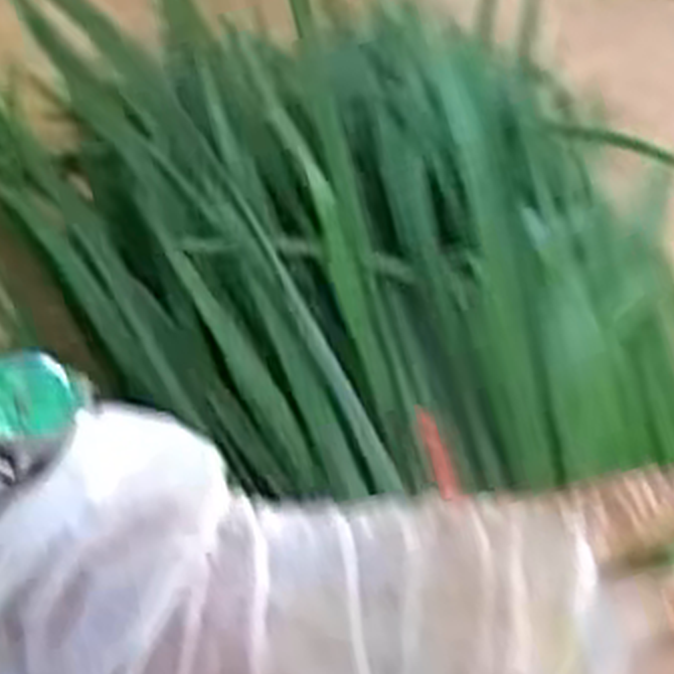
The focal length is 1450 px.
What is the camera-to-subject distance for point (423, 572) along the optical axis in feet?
0.942

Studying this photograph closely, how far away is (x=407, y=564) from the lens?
0.946ft

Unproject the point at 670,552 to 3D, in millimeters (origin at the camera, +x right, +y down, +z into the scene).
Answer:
(69, 45, 305)

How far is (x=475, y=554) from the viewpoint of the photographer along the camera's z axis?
28.9 centimetres

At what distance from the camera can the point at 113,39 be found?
1.488 ft

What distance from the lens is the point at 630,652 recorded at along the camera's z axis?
284 mm

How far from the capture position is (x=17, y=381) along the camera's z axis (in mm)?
294

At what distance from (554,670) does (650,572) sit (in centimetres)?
3.7

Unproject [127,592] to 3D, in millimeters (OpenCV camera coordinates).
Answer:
(-40, 49, 273)

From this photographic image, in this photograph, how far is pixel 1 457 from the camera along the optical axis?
27.6 centimetres

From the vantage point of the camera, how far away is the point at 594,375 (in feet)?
1.137

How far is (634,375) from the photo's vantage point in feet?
1.180

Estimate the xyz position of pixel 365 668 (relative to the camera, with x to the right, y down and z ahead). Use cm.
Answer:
(0.5, 6.2, 26.9)

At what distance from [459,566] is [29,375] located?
0.314 ft
